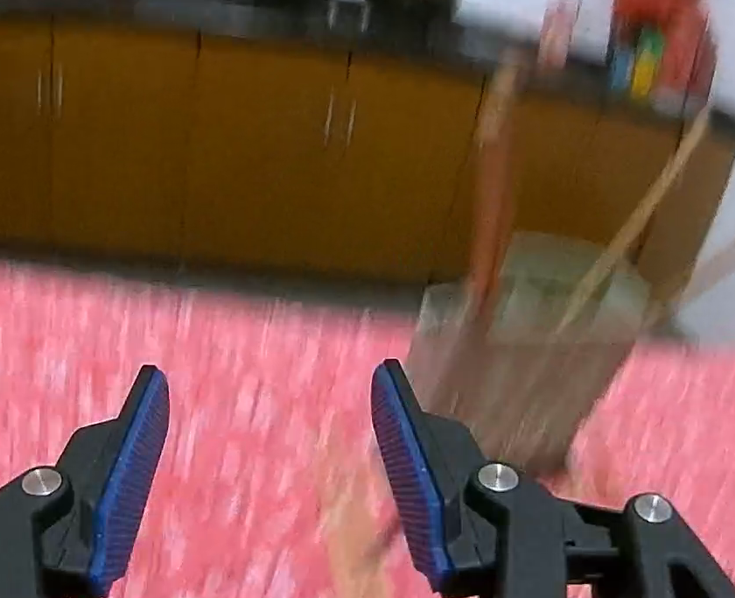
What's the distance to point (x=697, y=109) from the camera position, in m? About 1.76m.
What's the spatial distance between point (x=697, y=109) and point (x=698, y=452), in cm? They're about 189cm apart.
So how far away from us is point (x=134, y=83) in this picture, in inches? Point (x=134, y=83) sits about 46in away.
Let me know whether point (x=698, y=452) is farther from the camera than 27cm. yes
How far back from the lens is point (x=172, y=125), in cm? It's roughly 124cm from the lens.
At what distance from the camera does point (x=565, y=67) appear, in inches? The depth is 68in.
